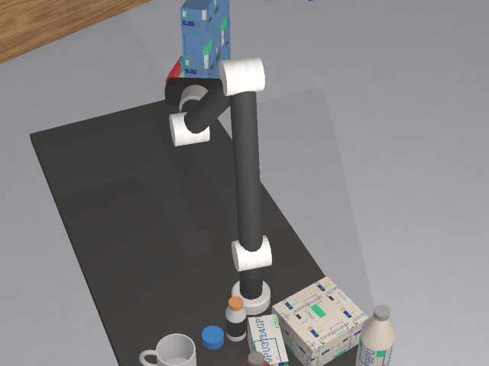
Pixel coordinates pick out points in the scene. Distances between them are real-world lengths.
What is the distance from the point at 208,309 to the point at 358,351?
357 mm

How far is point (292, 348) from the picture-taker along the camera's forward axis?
168.2 cm

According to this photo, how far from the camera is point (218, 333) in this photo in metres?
1.701

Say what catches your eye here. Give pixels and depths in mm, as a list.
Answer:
- box [319, 322]: 1653 mm
- cylinder [212, 337]: 1694 mm

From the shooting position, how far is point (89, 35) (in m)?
3.824

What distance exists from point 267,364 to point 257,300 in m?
0.246

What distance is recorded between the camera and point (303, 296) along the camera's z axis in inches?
67.06

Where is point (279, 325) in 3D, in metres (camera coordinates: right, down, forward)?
(0.071, 0.292, 1.655)

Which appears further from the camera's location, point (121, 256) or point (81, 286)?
point (81, 286)

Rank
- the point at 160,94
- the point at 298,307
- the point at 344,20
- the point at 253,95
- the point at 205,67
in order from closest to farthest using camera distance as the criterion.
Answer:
the point at 253,95
the point at 298,307
the point at 205,67
the point at 160,94
the point at 344,20

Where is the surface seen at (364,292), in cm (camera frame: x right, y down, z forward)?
(39.6, 36.1, 265.9)

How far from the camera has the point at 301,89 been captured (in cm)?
350.3

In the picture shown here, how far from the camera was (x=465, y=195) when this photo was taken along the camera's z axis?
9.862ft

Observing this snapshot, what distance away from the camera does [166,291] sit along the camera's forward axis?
181.4 cm

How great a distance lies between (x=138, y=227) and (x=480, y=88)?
2.080 meters

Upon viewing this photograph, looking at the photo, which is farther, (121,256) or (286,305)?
(121,256)

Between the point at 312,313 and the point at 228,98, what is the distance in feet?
1.607

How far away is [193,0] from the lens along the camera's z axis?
5.874 ft
